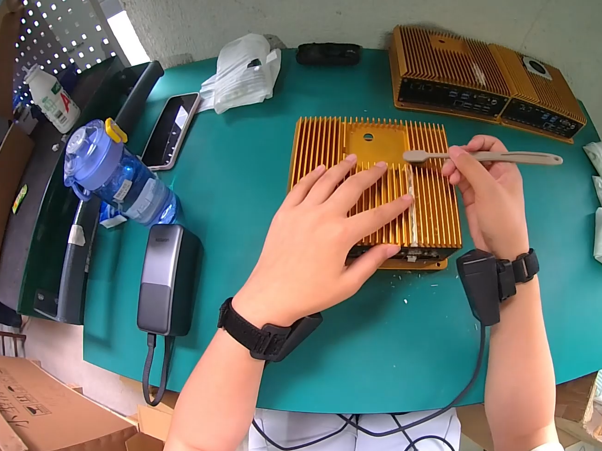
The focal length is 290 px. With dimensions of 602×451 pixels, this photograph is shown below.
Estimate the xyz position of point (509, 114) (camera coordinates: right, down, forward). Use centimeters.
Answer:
(33.5, -19.9, 35.6)

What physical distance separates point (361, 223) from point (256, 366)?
16.0cm

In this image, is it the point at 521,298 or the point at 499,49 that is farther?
the point at 499,49

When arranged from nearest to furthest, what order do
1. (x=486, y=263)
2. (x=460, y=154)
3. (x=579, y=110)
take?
(x=486, y=263), (x=460, y=154), (x=579, y=110)

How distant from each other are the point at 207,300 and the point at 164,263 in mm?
72

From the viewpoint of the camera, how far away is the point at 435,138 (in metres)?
0.29

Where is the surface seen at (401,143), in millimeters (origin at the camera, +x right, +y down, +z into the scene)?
(112, -96, 302)

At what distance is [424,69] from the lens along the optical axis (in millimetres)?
346

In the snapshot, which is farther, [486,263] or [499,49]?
[499,49]

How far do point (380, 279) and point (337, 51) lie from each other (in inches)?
15.63

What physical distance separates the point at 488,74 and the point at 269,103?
353 millimetres

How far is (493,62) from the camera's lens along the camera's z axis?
341 millimetres

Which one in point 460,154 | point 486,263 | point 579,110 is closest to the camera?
point 486,263

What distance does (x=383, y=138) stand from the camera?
0.31m

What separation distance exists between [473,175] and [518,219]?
0.197ft

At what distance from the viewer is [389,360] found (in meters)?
0.28

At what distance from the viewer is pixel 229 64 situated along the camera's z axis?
1.382 ft

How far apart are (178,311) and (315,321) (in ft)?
0.53

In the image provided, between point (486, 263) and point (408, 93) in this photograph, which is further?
point (408, 93)

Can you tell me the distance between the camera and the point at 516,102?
0.33 m

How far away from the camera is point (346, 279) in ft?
0.78

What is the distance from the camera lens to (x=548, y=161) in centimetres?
19.8

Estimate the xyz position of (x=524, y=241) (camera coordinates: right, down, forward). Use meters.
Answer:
(0.207, 0.011, 0.206)
